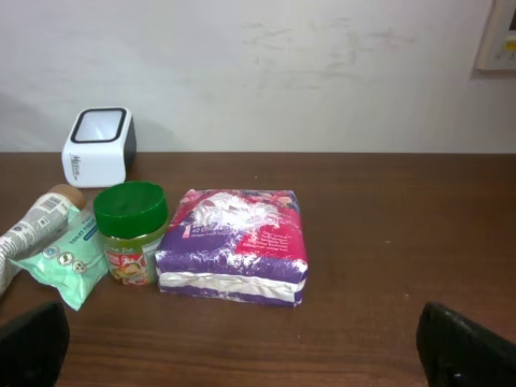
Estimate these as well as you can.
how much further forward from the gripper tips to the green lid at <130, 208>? 8.0 in
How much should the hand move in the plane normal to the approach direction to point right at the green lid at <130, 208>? left by 3.8 in; down by 2.8 in
